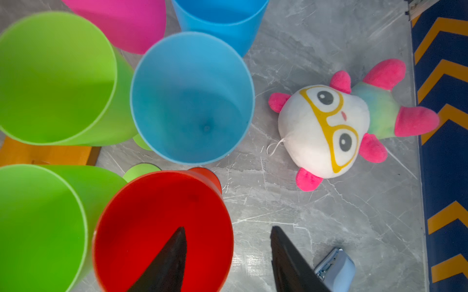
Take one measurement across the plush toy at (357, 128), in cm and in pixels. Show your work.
Real size ≈ 12.6 cm
Edges: (335, 73), (371, 161)
Size in pixels = √((371 - 335)² + (161 - 73)²) = 95 px
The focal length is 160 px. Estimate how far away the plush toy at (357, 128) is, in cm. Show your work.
Distance from the camera = focal length × real size / size in pixels = 160 × 12.6 / 95 = 21.2 cm
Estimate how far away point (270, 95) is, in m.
0.265
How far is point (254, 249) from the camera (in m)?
0.260
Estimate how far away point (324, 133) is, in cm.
20.1
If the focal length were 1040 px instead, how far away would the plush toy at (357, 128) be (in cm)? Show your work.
Distance from the camera = focal length × real size / size in pixels = 1040 × 12.6 / 95 = 137.9 cm
